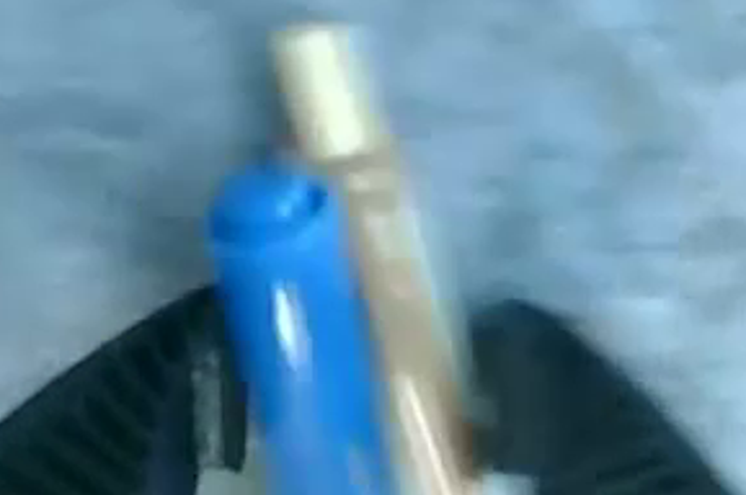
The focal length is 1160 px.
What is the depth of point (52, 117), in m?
0.128
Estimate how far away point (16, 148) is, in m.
0.129
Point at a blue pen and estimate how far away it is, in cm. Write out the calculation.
Position in the image: (292, 305)
Edges: (265, 454), (378, 427)
Size in pixels = sqrt((378 - 265)^2 + (454 - 427)^2) = 116 px
Physical size: about 1.2 cm
Distance = focal length * physical size / size in pixels = 1160 * 1.2 / 116 = 12.0 cm
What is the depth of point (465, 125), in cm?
12.7
